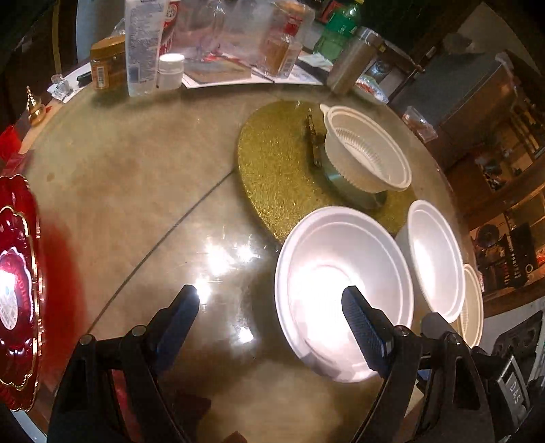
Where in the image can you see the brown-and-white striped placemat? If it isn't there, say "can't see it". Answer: can't see it
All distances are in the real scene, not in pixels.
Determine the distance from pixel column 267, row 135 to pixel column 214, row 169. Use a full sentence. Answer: The distance from pixel column 267, row 135 to pixel column 214, row 169 is 3.1in.
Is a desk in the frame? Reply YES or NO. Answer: YES
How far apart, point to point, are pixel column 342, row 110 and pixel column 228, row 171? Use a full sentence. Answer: distance from pixel column 342, row 110 to pixel column 228, row 171 is roughly 7.1in
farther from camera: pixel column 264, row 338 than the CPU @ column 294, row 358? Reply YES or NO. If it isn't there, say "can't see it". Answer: can't see it
